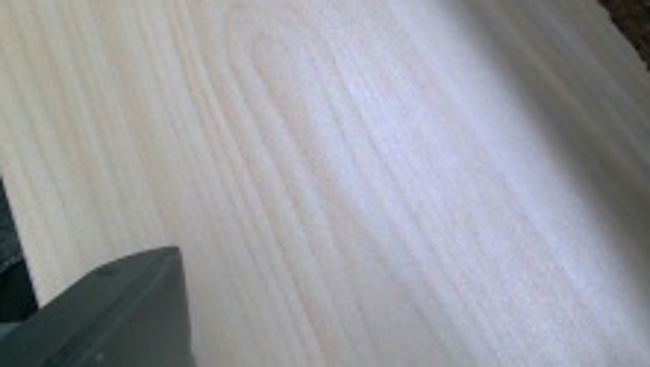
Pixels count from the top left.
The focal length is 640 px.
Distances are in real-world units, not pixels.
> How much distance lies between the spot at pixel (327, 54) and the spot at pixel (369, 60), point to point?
0.011 metres
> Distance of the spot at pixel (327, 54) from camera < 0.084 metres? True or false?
false
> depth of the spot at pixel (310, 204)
0.153 metres
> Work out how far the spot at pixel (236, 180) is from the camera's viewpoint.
0.159 metres
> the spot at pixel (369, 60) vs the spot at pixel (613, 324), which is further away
the spot at pixel (369, 60)
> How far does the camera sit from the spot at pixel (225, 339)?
0.142 metres
